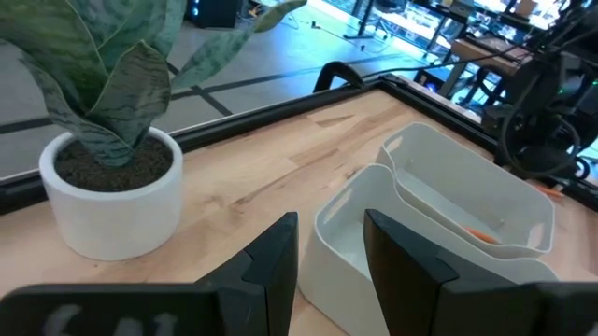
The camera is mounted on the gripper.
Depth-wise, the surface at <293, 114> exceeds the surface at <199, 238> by 23 cm.
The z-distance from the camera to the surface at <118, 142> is 21 cm.
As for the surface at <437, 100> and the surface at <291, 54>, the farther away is the surface at <291, 54>.
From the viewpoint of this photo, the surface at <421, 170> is 46 cm away.
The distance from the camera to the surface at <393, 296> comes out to 8 cm.
